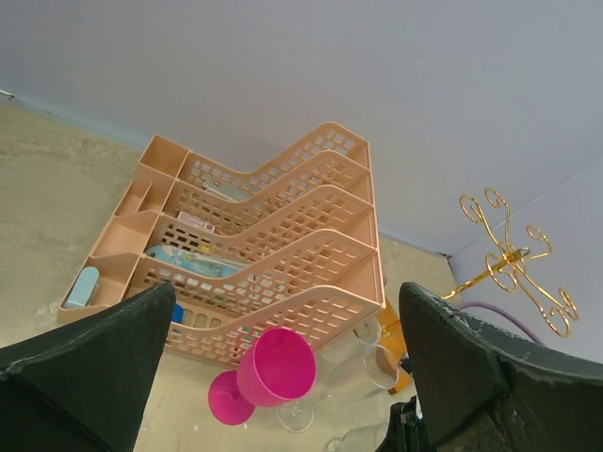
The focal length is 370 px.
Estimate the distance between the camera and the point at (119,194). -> 63.0 cm.
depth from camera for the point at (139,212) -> 54.4 cm.
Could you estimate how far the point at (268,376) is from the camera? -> 47.1 cm.
